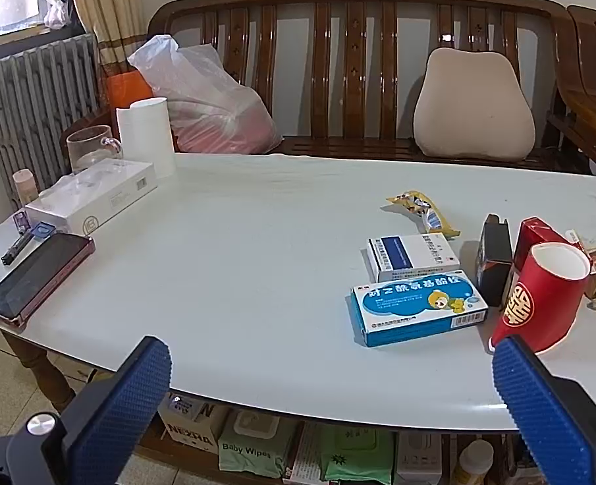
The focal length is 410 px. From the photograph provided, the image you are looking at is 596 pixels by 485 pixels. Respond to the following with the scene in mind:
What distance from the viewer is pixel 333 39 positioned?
1389mm

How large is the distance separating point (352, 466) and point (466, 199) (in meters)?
0.410

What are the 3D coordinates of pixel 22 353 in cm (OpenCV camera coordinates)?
(-45.4, 18.4, 53.2)

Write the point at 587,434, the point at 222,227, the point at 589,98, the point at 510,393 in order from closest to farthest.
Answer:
the point at 587,434
the point at 510,393
the point at 222,227
the point at 589,98

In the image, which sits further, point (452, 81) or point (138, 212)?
point (452, 81)

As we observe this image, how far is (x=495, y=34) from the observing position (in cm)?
123.6

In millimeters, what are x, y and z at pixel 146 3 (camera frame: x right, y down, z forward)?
(-698, -1045, 1483)

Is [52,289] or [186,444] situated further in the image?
[186,444]

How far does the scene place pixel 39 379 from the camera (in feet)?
1.882

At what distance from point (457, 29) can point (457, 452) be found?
4.555 ft

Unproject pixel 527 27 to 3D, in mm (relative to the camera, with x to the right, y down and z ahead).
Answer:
(861, -818, 1197)

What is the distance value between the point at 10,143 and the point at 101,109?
34.0 centimetres

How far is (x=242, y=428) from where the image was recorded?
0.551 metres

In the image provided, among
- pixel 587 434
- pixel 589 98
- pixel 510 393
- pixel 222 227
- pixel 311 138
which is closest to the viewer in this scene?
pixel 587 434

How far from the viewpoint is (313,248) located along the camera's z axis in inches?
17.86

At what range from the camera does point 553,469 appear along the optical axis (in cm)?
6.6

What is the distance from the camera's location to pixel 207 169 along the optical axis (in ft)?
2.210

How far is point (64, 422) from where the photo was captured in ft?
0.237

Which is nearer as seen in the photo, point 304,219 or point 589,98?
point 304,219

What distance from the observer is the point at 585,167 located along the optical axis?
1.106 meters

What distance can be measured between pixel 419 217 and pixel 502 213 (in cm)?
11.9

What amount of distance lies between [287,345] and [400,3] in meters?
1.405

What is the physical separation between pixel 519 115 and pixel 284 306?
45.77 inches
